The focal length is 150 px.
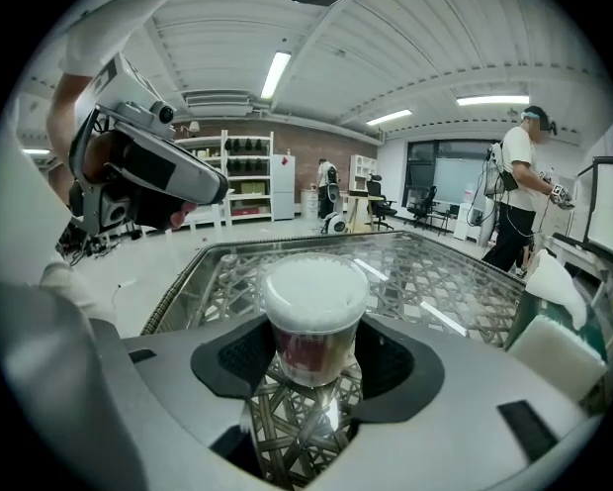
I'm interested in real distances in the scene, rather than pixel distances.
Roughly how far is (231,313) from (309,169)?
13.929ft

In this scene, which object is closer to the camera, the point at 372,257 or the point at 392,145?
the point at 372,257

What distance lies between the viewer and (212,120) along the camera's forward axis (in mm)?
2501

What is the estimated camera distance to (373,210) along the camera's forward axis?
2.819 metres

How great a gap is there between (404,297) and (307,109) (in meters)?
4.363

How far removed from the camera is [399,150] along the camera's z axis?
363.8 centimetres

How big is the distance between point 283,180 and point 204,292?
3.382 meters

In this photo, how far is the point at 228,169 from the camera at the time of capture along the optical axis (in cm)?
262.1

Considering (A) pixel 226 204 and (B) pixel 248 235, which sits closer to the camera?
(A) pixel 226 204

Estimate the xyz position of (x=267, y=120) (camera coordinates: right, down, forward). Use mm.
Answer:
(-960, -2941, 2847)

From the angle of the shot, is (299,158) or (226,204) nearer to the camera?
(226,204)

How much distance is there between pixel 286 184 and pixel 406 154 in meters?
3.851

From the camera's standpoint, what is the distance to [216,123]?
8.420 ft

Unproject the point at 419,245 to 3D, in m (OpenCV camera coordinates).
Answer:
(0.311, 0.003, 0.348)

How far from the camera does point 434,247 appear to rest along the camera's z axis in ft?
1.076

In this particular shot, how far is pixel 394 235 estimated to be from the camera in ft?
1.366

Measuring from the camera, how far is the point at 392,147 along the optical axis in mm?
3816
